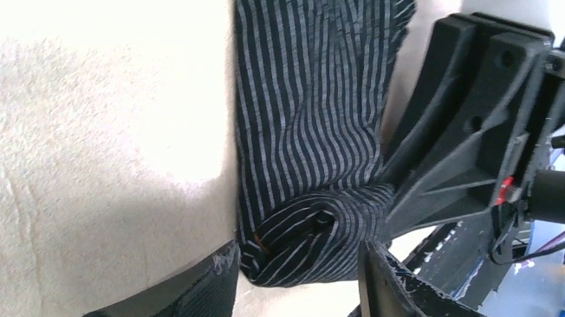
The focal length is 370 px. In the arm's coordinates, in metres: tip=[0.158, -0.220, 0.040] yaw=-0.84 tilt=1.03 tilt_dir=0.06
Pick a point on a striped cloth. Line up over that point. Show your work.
Striped cloth: pixel (321, 22)
Where the gripper would land: (267, 238)
Offset right in the image ≈ 0.031 m
Offset up in the image ≈ 0.099 m
Image right, in the arm's axes = (cos(yaw), sin(yaw)) = (cos(-0.84), sin(-0.84)) = (0.667, -0.745)
Image up, in the arm's axes = (-sin(yaw), cos(yaw)) = (0.745, 0.667)
Move = offset right · image right + offset up · image up = 0.031 · (0.667, -0.745) + 0.099 · (0.745, 0.667) = (0.094, 0.043) m
Target = tip + move = (0.158, -0.220) + (0.094, 0.043) = (0.252, -0.177) m
Length of the move = √(0.094² + 0.043²) = 0.103 m
Already lined up (within 0.02 m)? 0.103 ≥ 0.02, so no
